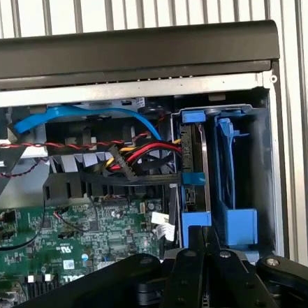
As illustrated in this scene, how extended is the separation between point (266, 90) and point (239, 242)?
111mm

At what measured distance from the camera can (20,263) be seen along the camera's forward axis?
1.181 feet

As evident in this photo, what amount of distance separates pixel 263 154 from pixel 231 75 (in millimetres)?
73

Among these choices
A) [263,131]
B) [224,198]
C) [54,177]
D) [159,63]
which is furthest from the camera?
[54,177]

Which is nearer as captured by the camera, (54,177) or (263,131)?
(263,131)

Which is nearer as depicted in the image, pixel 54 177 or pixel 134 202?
pixel 54 177

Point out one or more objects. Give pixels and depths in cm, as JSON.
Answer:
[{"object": "blue drive cage", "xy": [236, 222], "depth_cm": 19.7}, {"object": "disk", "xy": [198, 166], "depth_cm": 20.5}]

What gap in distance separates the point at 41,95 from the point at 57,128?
75 millimetres

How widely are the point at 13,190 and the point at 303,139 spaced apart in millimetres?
383

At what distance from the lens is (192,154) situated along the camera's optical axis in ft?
0.670

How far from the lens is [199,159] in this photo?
0.205 metres

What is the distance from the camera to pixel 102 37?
189mm

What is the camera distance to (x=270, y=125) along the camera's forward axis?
184 mm

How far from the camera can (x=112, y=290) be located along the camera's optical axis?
0.091m

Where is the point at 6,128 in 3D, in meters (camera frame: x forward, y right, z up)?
(0.213, -0.108, 0.018)

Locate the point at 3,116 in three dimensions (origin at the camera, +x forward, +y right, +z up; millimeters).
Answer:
(210, -109, 27)

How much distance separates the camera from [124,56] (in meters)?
0.185

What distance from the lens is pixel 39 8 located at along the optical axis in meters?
0.368
